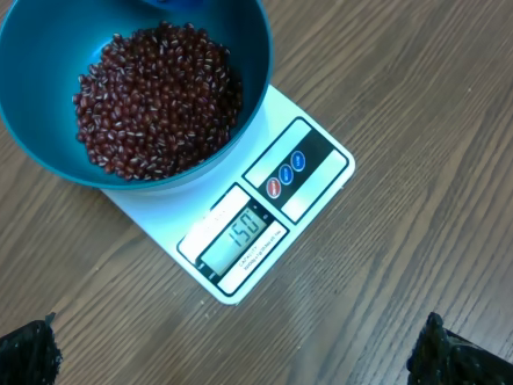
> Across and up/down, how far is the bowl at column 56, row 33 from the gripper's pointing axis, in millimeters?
The alignment correction needed for the bowl at column 56, row 33 in the gripper's own frame is 128 millimeters to the left and 68 millimeters up.
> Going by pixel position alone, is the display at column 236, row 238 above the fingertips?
Yes.
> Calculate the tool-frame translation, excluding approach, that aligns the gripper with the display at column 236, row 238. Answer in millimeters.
You'd move 4 millimeters to the left and 71 millimeters down.
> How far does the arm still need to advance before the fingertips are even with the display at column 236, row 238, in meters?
0.173 meters more.
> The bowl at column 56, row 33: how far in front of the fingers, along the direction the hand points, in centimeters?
Approximately 21.5 centimeters.
